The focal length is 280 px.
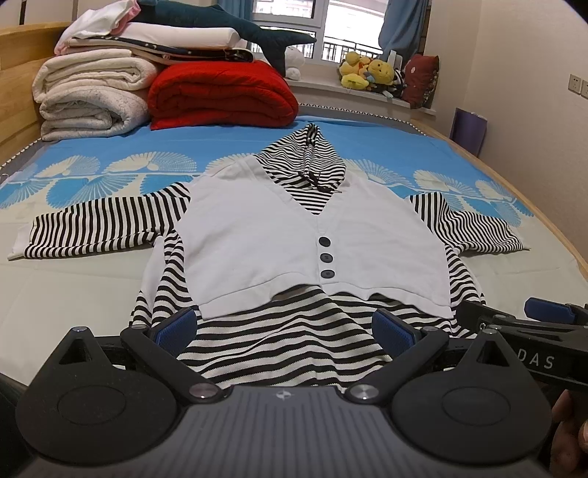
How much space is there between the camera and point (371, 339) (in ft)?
0.963

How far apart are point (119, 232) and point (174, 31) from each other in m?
0.920

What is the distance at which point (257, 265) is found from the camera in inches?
15.34

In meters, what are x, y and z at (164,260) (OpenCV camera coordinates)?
(-0.175, 0.020, 0.360)

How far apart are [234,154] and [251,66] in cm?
46.5

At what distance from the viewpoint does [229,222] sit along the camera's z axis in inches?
18.23

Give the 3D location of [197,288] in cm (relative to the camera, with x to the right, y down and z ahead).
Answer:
(-11.9, 5.5, 34.5)

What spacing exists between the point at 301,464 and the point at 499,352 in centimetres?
7.7

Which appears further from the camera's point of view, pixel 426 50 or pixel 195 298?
pixel 426 50

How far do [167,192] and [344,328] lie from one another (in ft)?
1.360

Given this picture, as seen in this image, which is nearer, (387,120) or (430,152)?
(430,152)

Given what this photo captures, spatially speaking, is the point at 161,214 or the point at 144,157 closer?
the point at 161,214

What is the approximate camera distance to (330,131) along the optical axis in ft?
3.376

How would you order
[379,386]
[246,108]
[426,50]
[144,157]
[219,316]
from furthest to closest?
[426,50], [246,108], [144,157], [219,316], [379,386]

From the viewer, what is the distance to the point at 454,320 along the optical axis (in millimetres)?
338

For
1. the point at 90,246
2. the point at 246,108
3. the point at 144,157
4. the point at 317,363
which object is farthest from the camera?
the point at 246,108

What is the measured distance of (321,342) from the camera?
0.965 feet

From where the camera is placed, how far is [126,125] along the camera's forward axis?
81.9 cm

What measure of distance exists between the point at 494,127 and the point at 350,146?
106.5cm

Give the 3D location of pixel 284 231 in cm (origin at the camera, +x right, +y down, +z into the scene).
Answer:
(-0.4, -2.5, 46.5)

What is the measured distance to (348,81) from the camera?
134.4cm

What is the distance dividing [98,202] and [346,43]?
2311mm

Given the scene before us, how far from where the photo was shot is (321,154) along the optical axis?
0.777 metres
